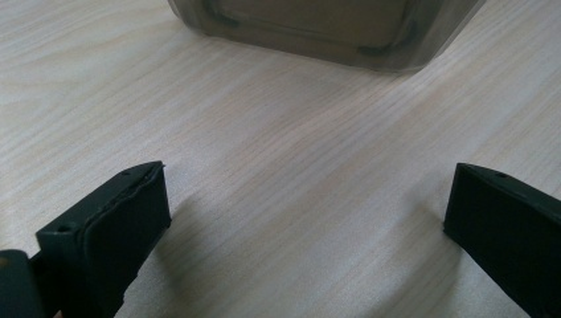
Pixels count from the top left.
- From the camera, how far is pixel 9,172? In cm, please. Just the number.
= 10.7
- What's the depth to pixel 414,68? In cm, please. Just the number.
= 13.2
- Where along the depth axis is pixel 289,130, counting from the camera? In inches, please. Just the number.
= 4.6
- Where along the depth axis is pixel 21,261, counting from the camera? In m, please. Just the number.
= 0.050
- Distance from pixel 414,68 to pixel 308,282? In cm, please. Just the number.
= 10.5
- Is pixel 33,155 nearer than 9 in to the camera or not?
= Yep
